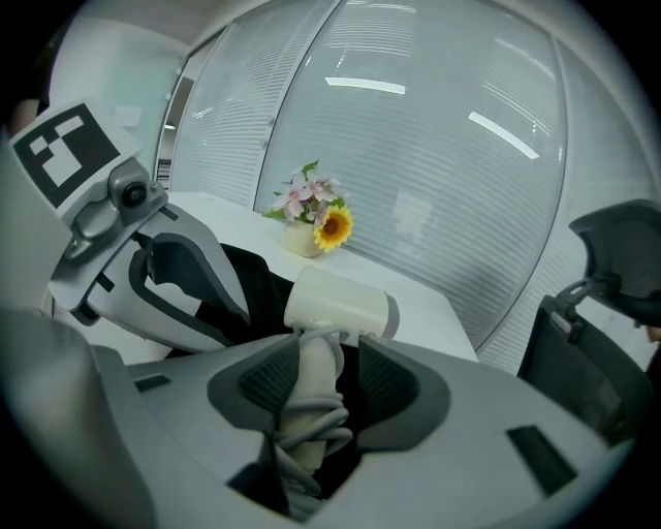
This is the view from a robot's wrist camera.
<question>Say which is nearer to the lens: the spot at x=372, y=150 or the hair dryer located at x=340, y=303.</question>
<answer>The hair dryer located at x=340, y=303 is closer to the camera.</answer>
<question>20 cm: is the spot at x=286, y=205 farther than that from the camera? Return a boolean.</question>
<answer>true</answer>
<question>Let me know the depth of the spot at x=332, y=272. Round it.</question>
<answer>Around 34 cm.</answer>
